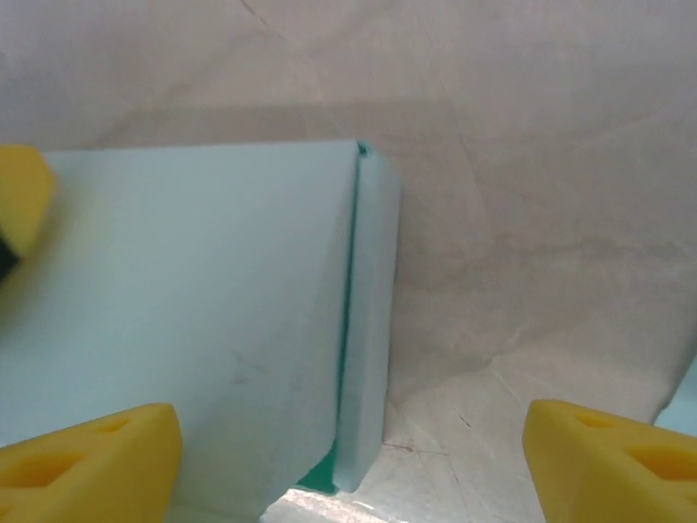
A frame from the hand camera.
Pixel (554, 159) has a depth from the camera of 14.8 centimetres.
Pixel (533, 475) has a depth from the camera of 9.0 centimetres.
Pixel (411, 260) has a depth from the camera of 16.2 centimetres.
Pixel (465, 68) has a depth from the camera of 16.0 centimetres.
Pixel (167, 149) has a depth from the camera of 15.1 centimetres.
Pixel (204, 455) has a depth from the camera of 9.9 centimetres.
